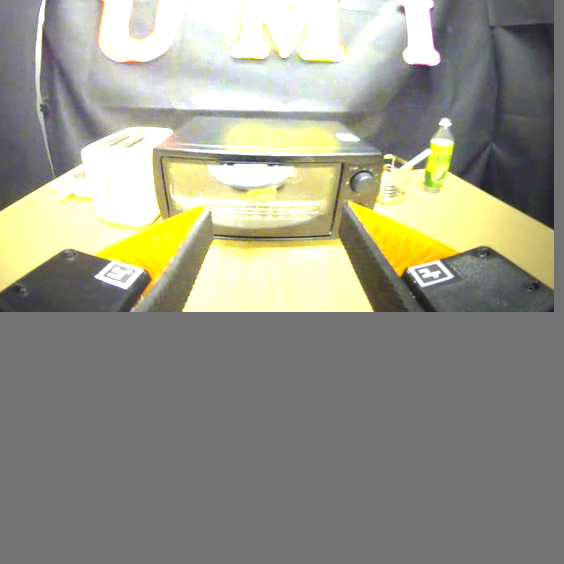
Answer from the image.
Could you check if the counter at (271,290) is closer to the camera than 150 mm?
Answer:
no
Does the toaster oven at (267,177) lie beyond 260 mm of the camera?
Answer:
yes
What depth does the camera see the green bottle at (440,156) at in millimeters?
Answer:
about 550 mm
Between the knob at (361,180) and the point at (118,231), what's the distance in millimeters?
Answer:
about 426 mm
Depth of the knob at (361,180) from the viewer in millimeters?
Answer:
about 366 mm
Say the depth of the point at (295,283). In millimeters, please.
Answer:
about 330 mm
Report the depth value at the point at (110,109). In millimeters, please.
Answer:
about 698 mm
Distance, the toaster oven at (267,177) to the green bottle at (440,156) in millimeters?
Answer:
about 441 mm
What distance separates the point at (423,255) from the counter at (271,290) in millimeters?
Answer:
about 284 mm
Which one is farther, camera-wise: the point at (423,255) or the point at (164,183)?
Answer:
the point at (164,183)
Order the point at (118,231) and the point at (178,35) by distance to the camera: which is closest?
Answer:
the point at (118,231)
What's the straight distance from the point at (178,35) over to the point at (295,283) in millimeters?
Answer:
about 774 mm
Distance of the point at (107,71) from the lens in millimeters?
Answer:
about 668 mm
